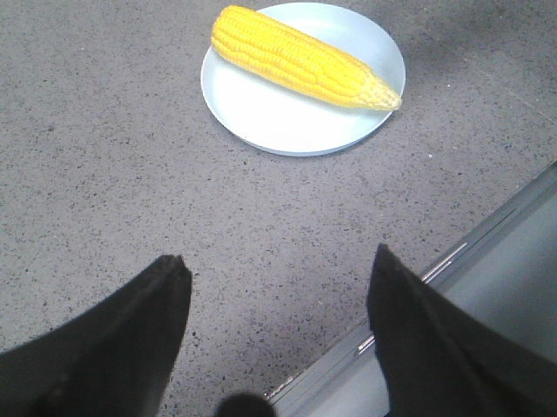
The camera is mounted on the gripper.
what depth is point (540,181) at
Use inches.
13.5in.

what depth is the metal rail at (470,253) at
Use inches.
12.3in.

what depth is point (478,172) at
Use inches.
13.7in.

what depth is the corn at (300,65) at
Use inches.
14.0in.

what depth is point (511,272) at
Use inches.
11.9in.

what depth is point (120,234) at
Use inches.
13.1in.

